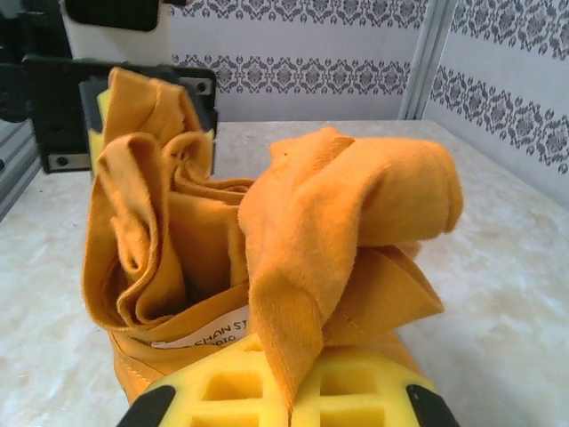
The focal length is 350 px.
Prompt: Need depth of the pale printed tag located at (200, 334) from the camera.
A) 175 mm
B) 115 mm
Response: B) 115 mm

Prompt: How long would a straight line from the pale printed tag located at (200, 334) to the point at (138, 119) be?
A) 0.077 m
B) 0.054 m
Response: A) 0.077 m

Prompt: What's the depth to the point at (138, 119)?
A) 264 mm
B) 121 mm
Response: B) 121 mm

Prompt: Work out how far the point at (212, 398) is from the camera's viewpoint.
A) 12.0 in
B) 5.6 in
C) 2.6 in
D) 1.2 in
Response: C) 2.6 in

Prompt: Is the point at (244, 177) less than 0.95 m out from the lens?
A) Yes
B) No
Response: A) Yes

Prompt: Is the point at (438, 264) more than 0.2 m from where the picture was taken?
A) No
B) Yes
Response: B) Yes

